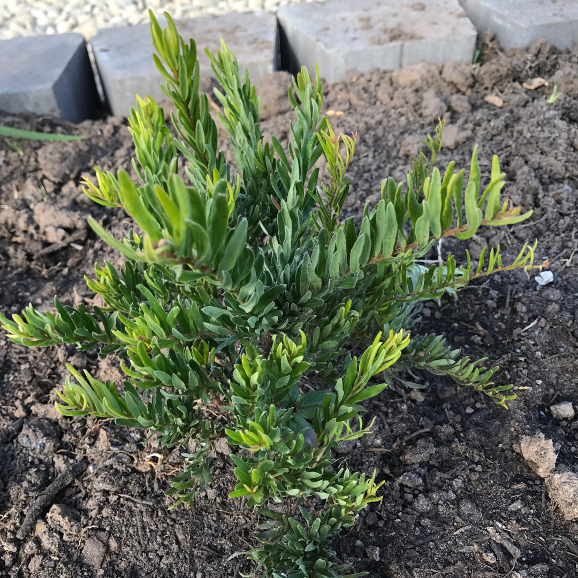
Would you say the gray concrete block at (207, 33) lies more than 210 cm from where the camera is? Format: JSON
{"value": false}

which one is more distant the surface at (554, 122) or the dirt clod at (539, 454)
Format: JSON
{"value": "surface at (554, 122)"}

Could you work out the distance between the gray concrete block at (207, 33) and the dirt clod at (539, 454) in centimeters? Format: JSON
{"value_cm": 60.7}

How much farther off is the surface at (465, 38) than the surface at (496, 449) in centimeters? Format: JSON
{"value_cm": 29.5}

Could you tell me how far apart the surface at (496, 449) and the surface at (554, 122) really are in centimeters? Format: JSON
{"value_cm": 34.6}

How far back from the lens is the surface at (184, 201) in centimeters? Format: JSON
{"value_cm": 39.5}

